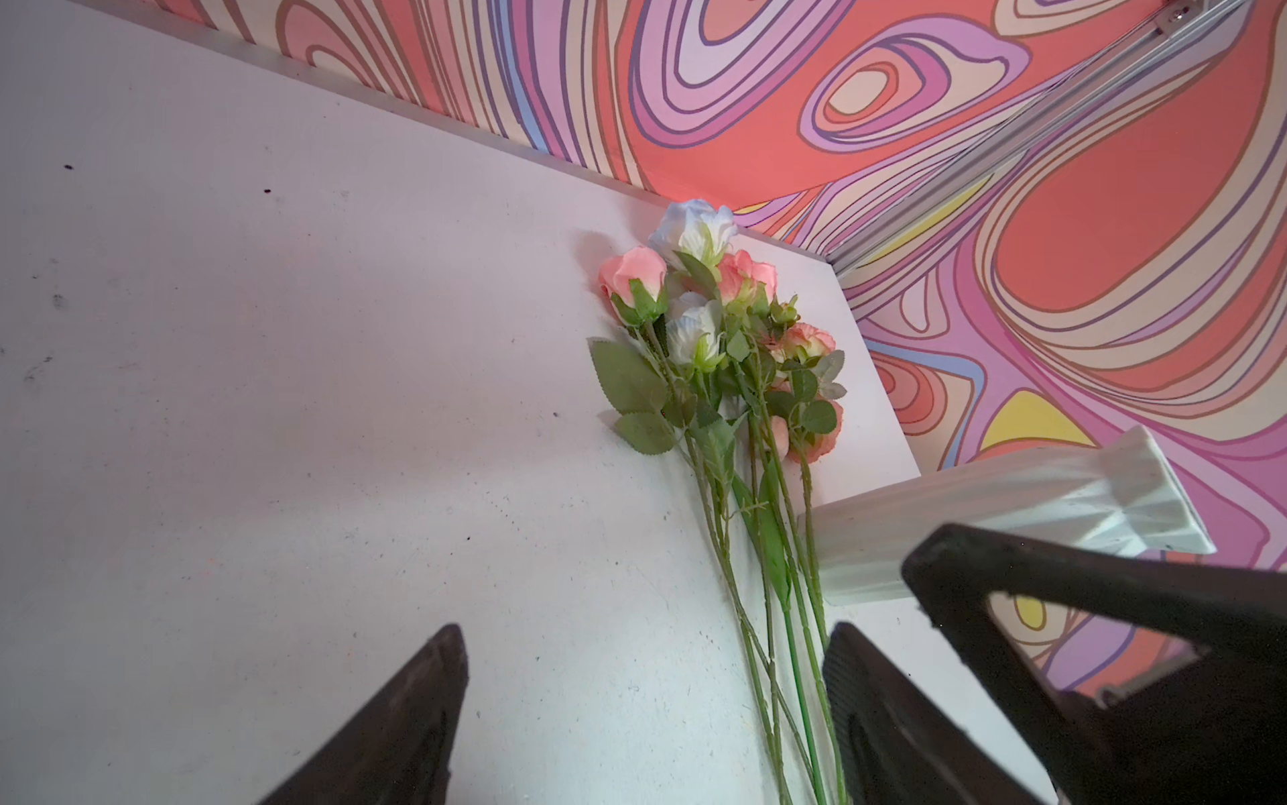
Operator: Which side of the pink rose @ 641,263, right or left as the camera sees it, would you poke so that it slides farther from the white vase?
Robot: right
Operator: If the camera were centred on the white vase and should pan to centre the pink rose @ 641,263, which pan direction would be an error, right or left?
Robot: right
